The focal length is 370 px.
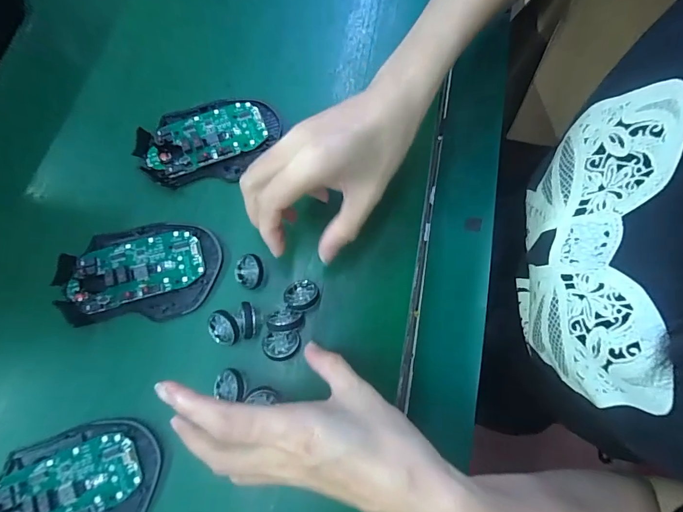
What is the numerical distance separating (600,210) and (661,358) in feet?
0.282

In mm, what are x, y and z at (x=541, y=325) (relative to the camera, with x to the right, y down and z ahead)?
(121, 42, 226)

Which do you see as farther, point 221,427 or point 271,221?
point 271,221

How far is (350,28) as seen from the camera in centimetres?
34.8

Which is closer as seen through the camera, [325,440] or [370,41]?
[325,440]

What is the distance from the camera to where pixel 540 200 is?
0.251 meters

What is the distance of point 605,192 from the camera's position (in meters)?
0.207

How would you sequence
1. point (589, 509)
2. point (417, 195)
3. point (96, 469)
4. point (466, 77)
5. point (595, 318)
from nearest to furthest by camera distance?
point (595, 318) → point (589, 509) → point (96, 469) → point (417, 195) → point (466, 77)

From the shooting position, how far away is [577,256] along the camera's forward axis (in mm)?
210

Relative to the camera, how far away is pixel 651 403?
0.530ft

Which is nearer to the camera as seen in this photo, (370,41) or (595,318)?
(595,318)

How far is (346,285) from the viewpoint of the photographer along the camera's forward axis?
30.6 cm

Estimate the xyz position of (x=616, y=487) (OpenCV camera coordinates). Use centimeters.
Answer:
(18.0, 15.1, 24.6)

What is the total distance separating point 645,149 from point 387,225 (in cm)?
17.5

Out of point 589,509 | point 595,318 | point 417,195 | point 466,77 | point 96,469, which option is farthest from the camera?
point 466,77

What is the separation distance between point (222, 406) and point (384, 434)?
8.7 centimetres

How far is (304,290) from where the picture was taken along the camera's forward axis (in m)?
0.278

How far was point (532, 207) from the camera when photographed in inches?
10.45

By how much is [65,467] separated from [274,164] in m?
0.243

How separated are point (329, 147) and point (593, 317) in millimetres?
168

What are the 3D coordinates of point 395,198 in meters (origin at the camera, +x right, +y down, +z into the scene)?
(0.046, -0.049, 0.320)

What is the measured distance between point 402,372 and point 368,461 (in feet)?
0.328

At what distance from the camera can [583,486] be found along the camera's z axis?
24.4cm
